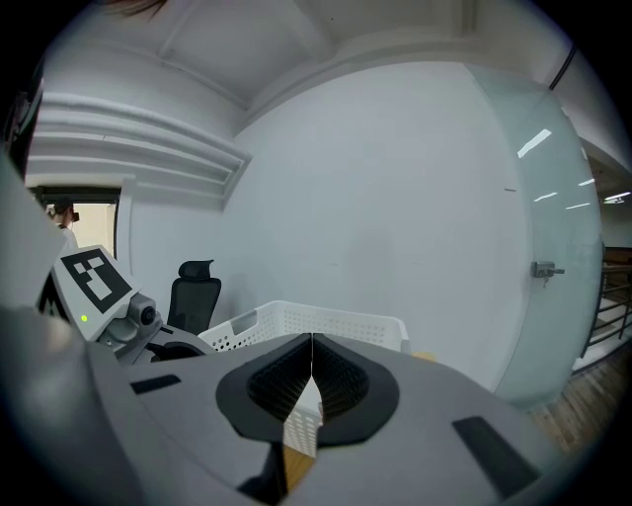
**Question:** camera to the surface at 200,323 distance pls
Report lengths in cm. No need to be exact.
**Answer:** 84

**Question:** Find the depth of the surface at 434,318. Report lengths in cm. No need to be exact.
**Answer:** 66

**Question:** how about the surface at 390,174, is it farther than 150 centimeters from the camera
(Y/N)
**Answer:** N

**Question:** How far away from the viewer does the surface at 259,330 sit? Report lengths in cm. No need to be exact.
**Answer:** 39

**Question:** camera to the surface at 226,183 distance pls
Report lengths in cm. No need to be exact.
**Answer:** 147

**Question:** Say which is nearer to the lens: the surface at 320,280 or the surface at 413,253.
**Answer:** surface at 413,253

